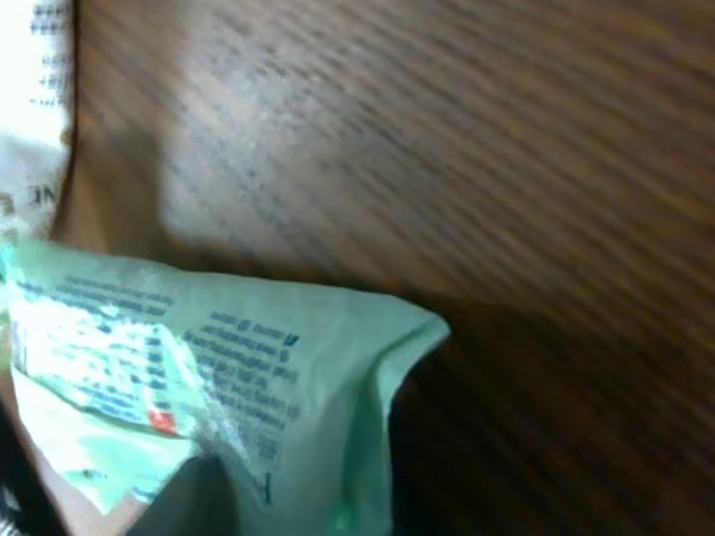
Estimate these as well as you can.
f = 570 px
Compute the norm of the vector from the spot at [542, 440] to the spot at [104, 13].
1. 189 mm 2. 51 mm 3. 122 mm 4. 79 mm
3. 122 mm
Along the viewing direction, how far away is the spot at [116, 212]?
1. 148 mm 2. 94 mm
1. 148 mm
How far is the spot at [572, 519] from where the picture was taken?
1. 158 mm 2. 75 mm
2. 75 mm
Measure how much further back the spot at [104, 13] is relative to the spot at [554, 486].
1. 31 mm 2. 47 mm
2. 47 mm
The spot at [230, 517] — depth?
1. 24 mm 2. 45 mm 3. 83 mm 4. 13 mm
3. 83 mm
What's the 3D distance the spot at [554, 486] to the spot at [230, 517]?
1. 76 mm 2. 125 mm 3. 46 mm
3. 46 mm
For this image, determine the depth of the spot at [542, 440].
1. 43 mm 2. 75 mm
2. 75 mm
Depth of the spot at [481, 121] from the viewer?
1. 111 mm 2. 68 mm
2. 68 mm
